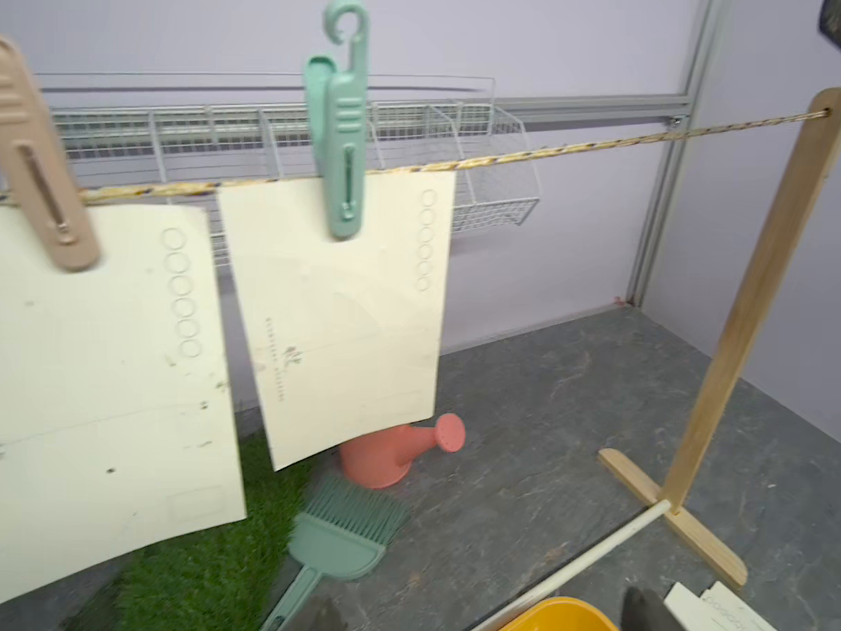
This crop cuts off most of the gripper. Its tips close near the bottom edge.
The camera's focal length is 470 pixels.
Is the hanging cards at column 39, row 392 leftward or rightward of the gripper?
left
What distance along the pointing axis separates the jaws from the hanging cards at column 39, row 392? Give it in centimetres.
8.8
